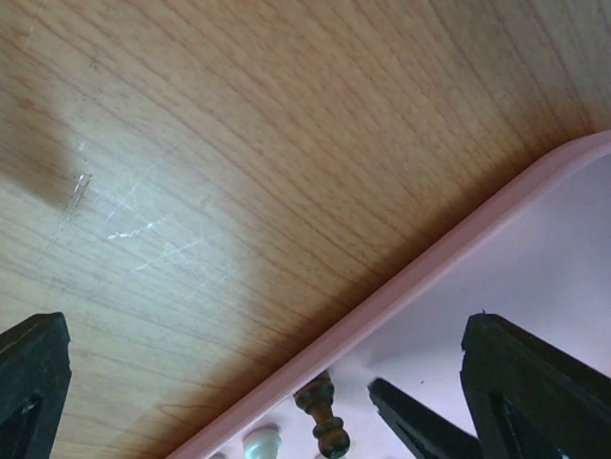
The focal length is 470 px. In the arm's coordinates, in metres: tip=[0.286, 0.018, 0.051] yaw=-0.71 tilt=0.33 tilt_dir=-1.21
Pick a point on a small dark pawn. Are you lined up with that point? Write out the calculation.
Small dark pawn: pixel (313, 398)
Spot straight below the gripper: (223, 223)
Gap right in the image: about 0.026 m
Gap up in the image: about -0.079 m
Image right, in the arm's axes = (cos(yaw), sin(yaw)) = (cos(-0.71), sin(-0.71)) = (0.758, -0.652)
Image up, in the arm's axes = (-sin(yaw), cos(yaw)) = (0.652, 0.758)
Move = gap right * image right + gap up * image up = 0.026 * (0.758, -0.652) + (-0.079) * (0.652, 0.758) = (-0.032, -0.077) m
Target = tip + move = (0.286, 0.018) + (-0.032, -0.077) = (0.254, -0.059) m
Length of the move = sqrt((-0.032)^2 + (-0.077)^2) = 0.083 m
Lined up (within 0.02 m)? 0.083 >= 0.02, so no
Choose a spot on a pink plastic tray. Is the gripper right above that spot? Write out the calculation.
Pink plastic tray: pixel (550, 255)
Spot straight below the gripper: (223, 223)
Gap right in the image: about 0.122 m
Gap up in the image: about -0.043 m
Image right, in the arm's axes = (cos(yaw), sin(yaw)) = (cos(-0.71), sin(-0.71)) = (0.758, -0.652)
Image up, in the arm's axes = (-sin(yaw), cos(yaw)) = (0.652, 0.758)
Move = gap right * image right + gap up * image up = 0.122 * (0.758, -0.652) + (-0.043) * (0.652, 0.758) = (0.064, -0.112) m
Target = tip + move = (0.286, 0.018) + (0.064, -0.112) = (0.350, -0.094) m
Length of the move = sqrt(0.064^2 + (-0.112)^2) = 0.129 m
Lined up (within 0.02 m)? 0.129 >= 0.02, so no
